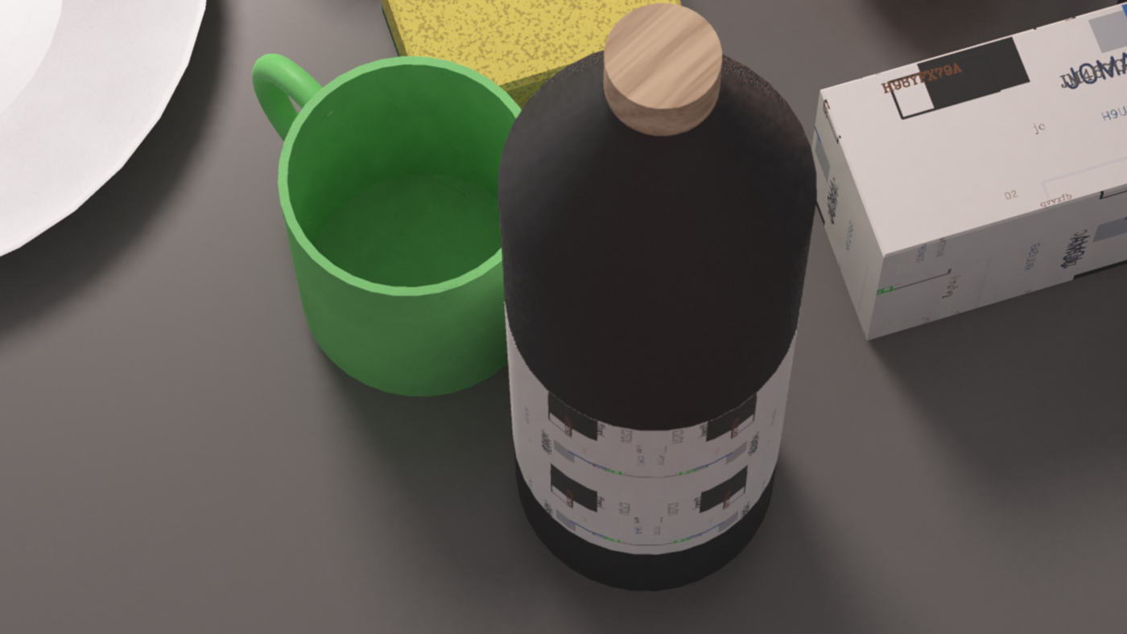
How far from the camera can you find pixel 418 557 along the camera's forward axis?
1124 mm

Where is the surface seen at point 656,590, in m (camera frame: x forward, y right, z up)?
(1.118, 0.031, -0.091)

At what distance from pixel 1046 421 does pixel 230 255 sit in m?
0.29

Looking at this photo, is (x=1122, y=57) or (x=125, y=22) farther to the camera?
(x=125, y=22)

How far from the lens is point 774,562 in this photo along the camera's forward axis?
3.681 feet

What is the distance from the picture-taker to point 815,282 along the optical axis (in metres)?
1.16

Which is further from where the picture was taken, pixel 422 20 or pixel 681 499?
pixel 422 20

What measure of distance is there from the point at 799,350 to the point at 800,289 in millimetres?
201

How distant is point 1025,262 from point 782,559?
13.0 cm

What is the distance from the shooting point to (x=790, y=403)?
1144 mm

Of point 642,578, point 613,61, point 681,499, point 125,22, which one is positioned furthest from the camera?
point 125,22

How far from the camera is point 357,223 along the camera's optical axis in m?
1.17

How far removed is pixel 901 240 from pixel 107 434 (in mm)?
279

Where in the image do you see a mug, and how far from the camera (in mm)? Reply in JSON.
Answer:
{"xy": [395, 216], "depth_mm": 1167}

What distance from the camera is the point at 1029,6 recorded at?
1.20 meters

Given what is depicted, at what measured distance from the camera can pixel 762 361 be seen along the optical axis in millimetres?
958

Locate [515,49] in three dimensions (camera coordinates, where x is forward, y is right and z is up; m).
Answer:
(1.156, -0.017, 0.093)

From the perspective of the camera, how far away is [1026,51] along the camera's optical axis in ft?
3.65
